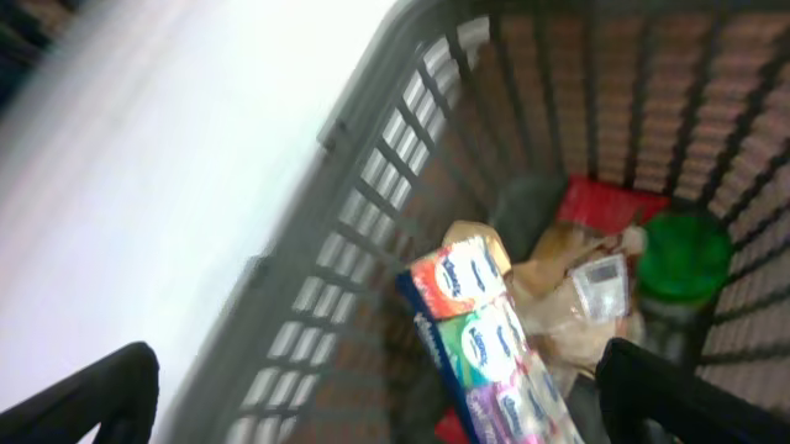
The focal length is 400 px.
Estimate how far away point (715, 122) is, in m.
0.281
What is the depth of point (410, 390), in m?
0.444
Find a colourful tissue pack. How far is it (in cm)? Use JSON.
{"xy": [511, 411], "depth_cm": 28.7}
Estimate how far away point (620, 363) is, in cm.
8.0
